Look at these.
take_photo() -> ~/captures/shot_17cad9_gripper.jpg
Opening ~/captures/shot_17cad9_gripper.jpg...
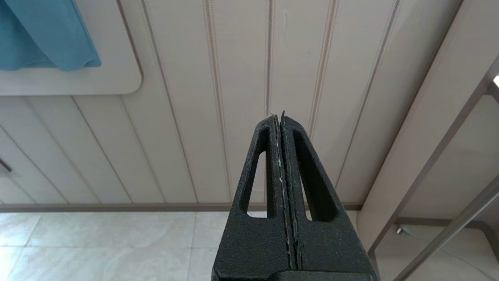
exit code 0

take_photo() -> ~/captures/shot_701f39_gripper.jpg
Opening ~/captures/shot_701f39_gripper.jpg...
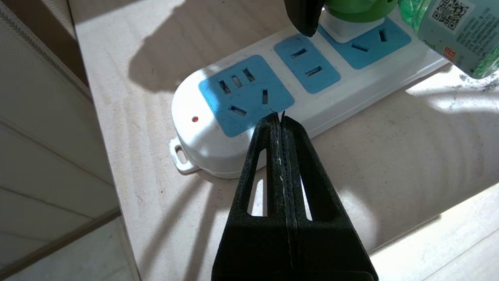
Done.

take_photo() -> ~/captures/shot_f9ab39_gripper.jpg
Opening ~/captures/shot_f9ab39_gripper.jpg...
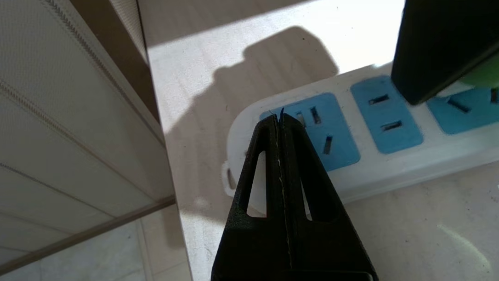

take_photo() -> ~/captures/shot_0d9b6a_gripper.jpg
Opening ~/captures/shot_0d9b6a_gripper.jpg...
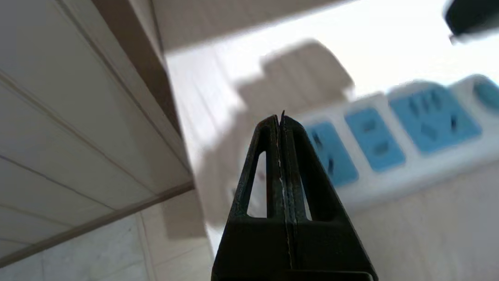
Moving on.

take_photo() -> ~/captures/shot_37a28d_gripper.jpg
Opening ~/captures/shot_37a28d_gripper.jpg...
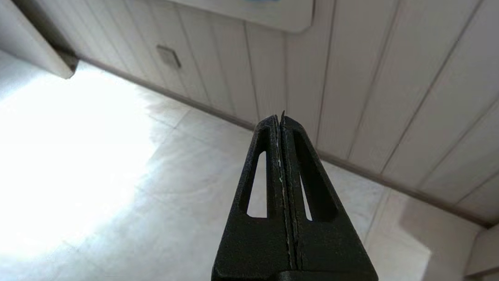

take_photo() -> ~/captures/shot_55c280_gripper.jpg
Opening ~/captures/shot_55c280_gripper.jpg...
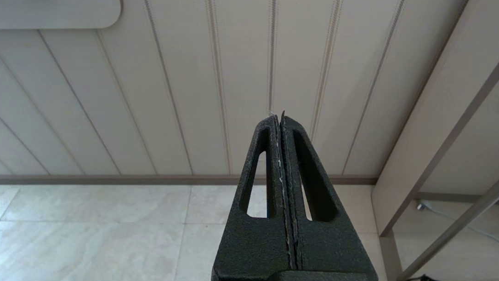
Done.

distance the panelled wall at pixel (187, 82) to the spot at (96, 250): 57 cm
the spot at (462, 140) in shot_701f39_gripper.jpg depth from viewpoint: 15 cm
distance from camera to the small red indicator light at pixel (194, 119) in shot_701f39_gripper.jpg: 14 cm
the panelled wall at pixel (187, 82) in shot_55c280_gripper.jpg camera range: 72 cm
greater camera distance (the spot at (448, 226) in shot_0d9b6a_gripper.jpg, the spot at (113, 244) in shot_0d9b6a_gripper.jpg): The spot at (113, 244) in shot_0d9b6a_gripper.jpg
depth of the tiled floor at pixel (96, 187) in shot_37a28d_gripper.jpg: 124 cm
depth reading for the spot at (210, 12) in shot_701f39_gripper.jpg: 19 cm
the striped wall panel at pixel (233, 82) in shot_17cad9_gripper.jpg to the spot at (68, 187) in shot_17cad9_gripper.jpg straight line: 73 cm
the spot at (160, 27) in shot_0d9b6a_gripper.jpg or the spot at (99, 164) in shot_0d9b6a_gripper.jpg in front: The spot at (160, 27) in shot_0d9b6a_gripper.jpg
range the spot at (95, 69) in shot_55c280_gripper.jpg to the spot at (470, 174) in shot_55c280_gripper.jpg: 108 cm
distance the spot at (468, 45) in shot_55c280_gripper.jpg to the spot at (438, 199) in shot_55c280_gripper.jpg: 61 cm
